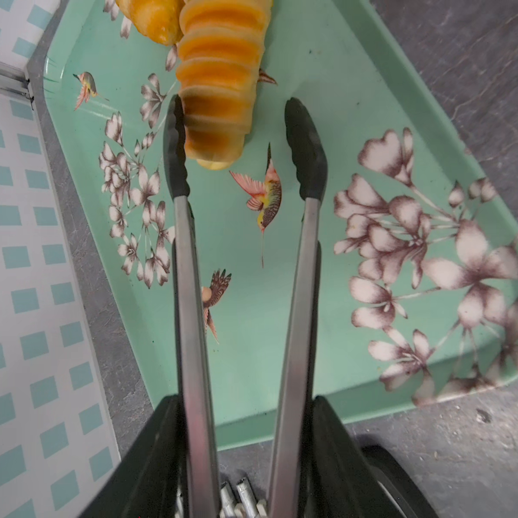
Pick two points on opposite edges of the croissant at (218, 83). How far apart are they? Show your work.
Physical span ≈ 5.1 cm
Opposite edges: (178, 81), (256, 85)
Apparent span = sqrt((256 - 178)^2 + (85 - 81)^2) = 78 px
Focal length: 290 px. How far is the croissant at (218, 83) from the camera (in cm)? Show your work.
Depth = focal length * physical span / apparent span = 290 * 5.1 / 78 = 19.0 cm
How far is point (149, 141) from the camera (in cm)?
28.1
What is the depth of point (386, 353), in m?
0.180
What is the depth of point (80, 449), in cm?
40.8
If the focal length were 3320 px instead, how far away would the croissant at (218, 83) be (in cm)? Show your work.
Depth = focal length * physical span / apparent span = 3320 * 5.1 / 78 = 217.1 cm
